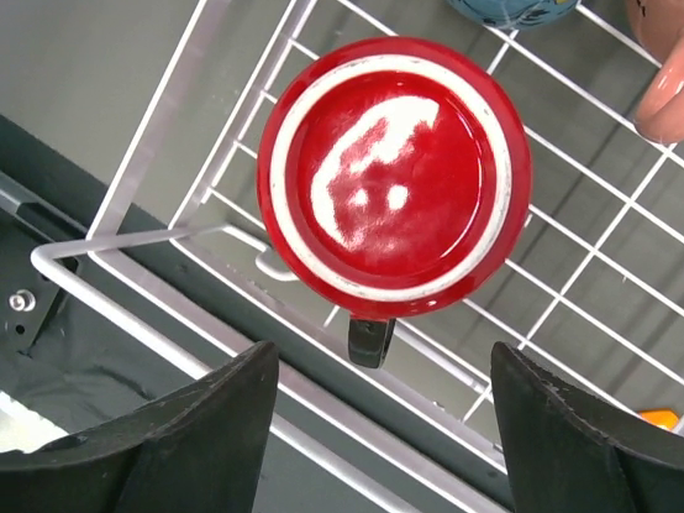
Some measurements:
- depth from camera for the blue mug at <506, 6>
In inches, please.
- 7.0 in
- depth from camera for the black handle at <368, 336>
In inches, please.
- 6.9 in
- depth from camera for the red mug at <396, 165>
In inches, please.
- 5.9 in
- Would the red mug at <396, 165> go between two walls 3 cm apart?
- nope
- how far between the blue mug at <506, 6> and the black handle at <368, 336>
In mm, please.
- 132 mm
